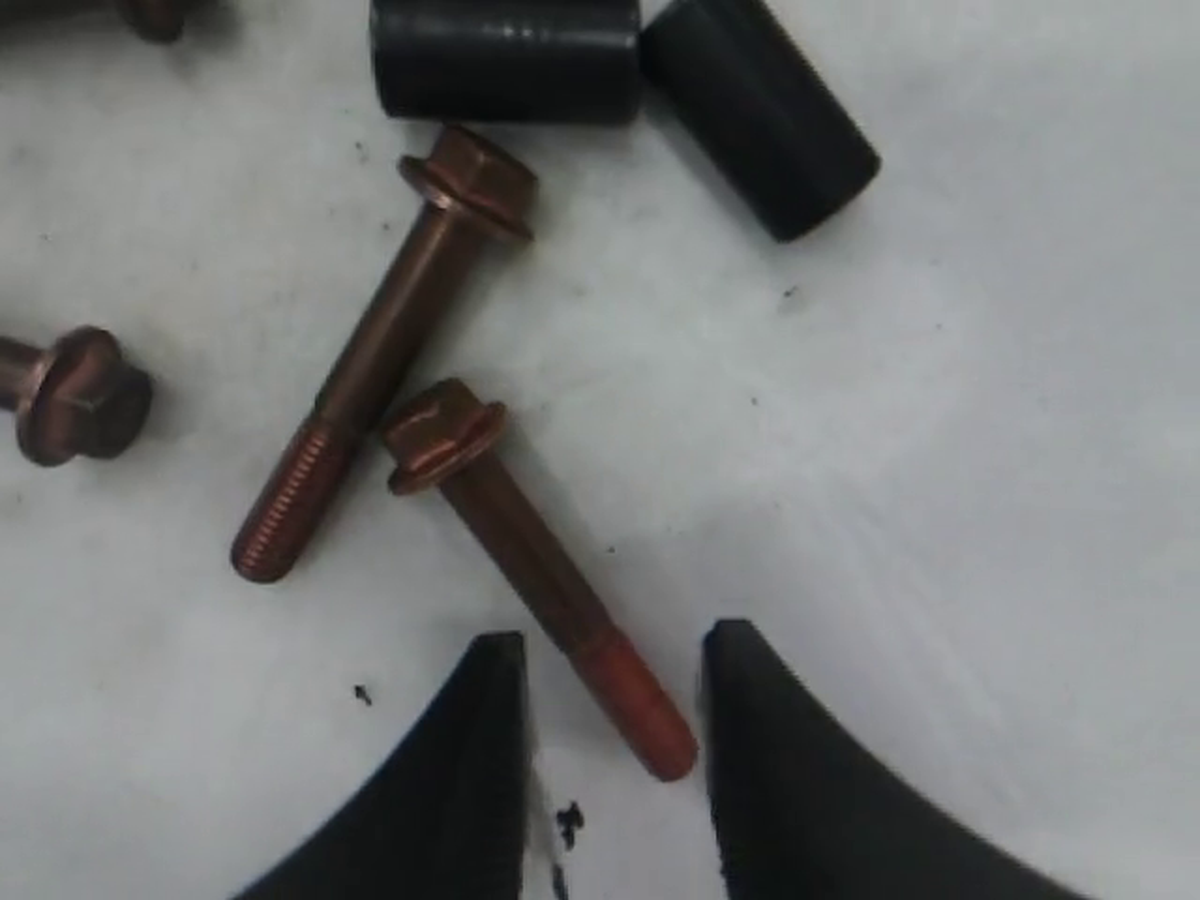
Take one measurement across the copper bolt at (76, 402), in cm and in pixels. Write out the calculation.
True size ~ 1.6 cm
Opposite edges: (68, 334), (83, 455)
Size in the image = sqrt((83 - 68)**2 + (455 - 334)**2) = 122 px
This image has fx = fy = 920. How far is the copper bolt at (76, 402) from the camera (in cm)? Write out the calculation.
Distance = focal length * true size / size in the image = 920 * 1.6 / 122 = 12.1 cm
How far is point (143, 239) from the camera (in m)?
0.13
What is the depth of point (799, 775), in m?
0.08
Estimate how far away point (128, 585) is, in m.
0.14
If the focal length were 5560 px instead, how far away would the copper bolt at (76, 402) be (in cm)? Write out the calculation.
Distance = focal length * true size / size in the image = 5560 * 1.6 / 122 = 72.9 cm
